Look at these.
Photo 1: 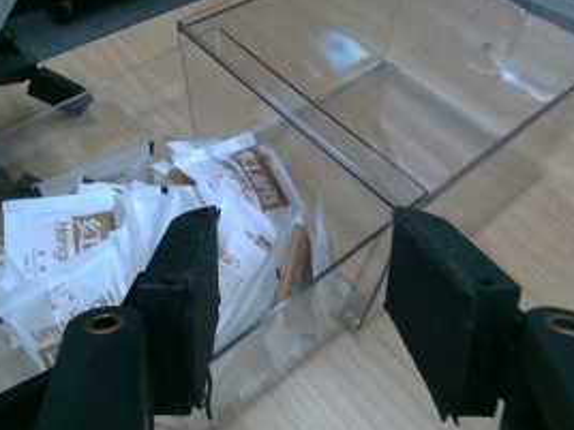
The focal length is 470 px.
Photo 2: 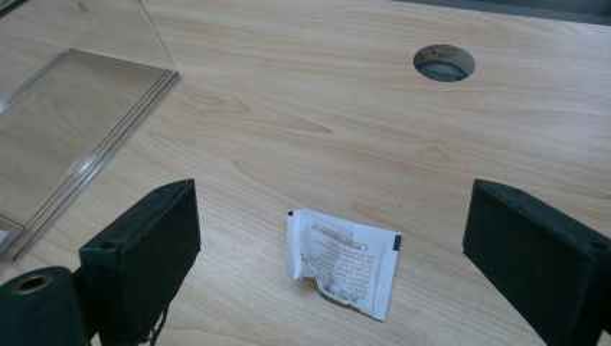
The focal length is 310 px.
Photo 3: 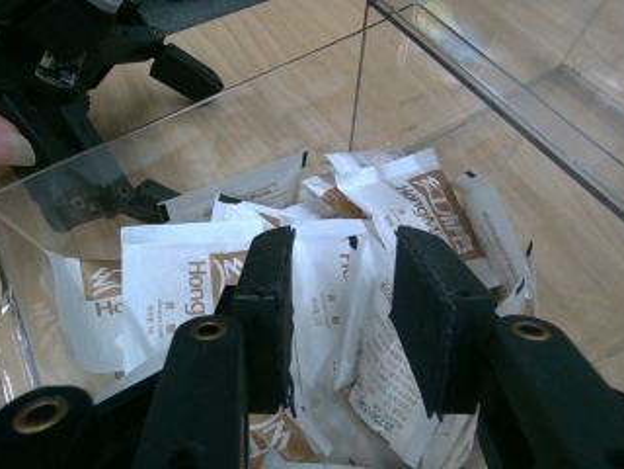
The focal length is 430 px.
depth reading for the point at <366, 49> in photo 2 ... 11.2 inches
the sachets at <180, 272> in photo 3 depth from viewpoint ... 5.7 inches
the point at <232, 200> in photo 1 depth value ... 9.0 inches
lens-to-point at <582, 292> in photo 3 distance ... 8.5 inches
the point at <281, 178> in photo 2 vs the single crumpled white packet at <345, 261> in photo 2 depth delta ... 1.6 inches
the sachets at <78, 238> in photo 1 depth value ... 8.3 inches
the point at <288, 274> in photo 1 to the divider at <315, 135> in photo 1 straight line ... 2.4 inches
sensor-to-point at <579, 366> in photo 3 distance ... 2.4 inches
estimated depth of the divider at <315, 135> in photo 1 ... 7.5 inches
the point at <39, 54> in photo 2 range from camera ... 12.4 inches
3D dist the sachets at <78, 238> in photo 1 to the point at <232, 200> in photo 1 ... 2.9 inches
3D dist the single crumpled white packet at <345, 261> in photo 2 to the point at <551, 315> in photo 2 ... 4.6 inches
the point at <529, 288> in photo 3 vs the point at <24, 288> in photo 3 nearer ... The point at <24, 288> in photo 3
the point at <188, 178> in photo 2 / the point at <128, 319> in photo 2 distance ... 6.8 inches
